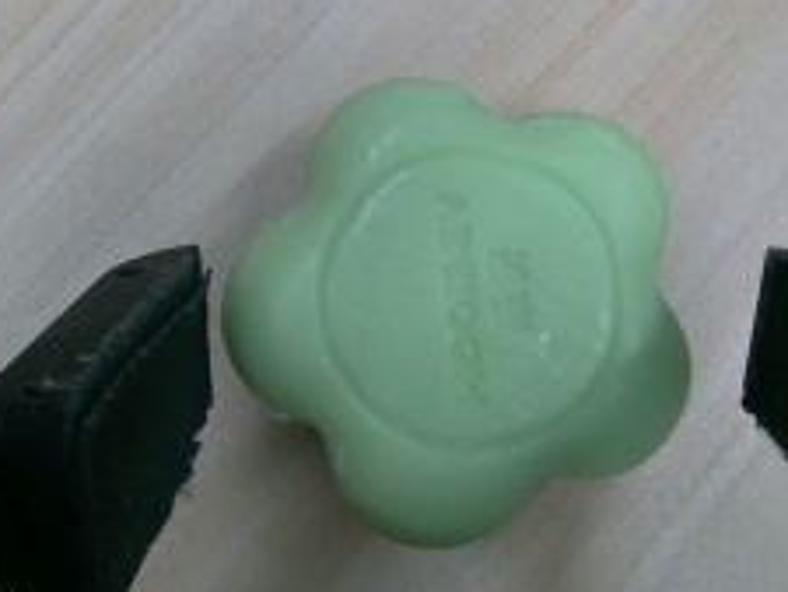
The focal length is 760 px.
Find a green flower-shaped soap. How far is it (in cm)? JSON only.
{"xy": [460, 306], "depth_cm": 9.6}
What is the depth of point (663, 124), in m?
0.138
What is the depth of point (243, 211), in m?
0.133
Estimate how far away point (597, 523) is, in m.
0.128
